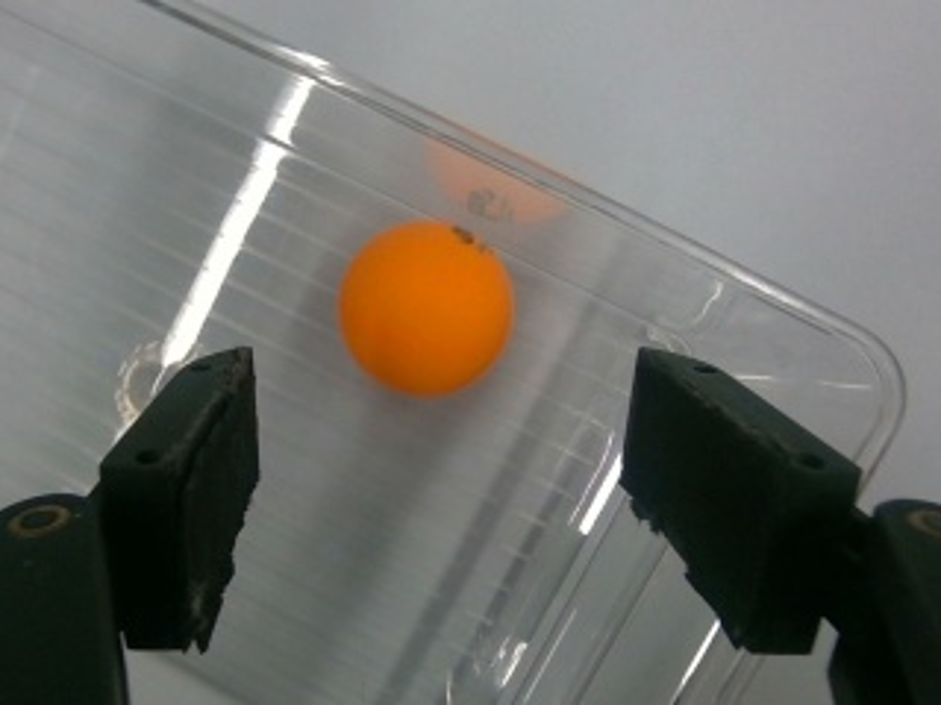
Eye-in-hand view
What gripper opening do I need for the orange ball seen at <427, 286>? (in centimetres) Approximately 3.8 cm.
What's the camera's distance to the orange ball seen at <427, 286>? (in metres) About 0.136 m from the camera.
